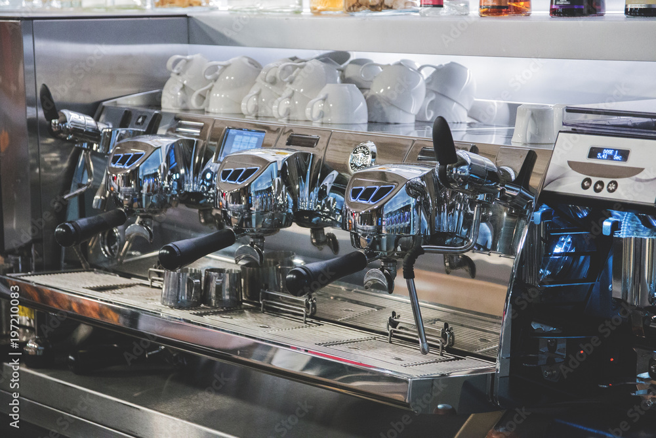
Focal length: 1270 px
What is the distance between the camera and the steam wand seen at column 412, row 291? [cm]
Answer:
193.8 centimetres
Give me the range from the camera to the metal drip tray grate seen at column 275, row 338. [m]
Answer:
2.028 metres
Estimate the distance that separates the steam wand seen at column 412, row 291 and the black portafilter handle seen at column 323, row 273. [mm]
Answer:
144 millimetres
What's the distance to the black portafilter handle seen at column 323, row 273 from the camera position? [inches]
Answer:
74.8 inches
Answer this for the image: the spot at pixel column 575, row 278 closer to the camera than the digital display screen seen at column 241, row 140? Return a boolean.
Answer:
true
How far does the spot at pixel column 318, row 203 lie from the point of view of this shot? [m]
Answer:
2.195 metres
